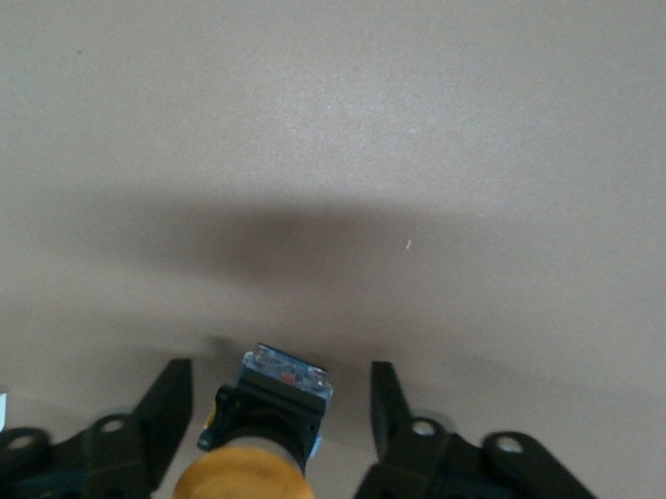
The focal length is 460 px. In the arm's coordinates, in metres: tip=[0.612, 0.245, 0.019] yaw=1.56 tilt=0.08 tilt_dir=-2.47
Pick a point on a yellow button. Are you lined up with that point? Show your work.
Yellow button: pixel (253, 469)
Spot straight below the gripper: (284, 384)
Error right in the image ≈ -0.002 m
Error up in the image ≈ -0.001 m
Image right, in the arm's axes = (cos(yaw), sin(yaw)) = (cos(1.56), sin(1.56)) = (0.011, 1.000)
Image up, in the arm's axes = (-sin(yaw), cos(yaw)) = (-1.000, 0.011)
Move = error right * image right + error up * image up = -0.002 * (0.011, 1.000) + (-0.001) * (-1.000, 0.011) = (0.001, -0.002) m
New position = tip + move = (0.612, 0.245) + (0.001, -0.002) = (0.613, 0.243) m
Length of the move = sqrt(0.001^2 + (-0.002)^2) = 0.002 m
Lined up (within 0.02 m)? 0.002 < 0.02, so yes
